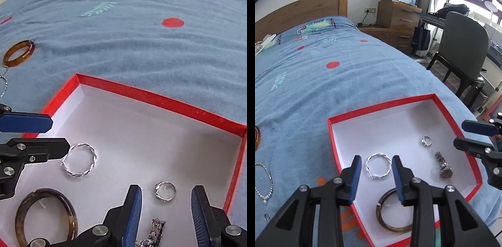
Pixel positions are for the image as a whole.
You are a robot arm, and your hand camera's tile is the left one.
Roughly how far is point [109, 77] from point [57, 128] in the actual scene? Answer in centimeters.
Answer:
10.3 centimeters.
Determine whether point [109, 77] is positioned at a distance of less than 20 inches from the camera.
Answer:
Yep.
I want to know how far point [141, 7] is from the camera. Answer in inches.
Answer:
17.6 inches.
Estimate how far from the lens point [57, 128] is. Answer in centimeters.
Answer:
24.6 centimeters.
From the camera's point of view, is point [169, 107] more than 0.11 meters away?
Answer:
Yep.
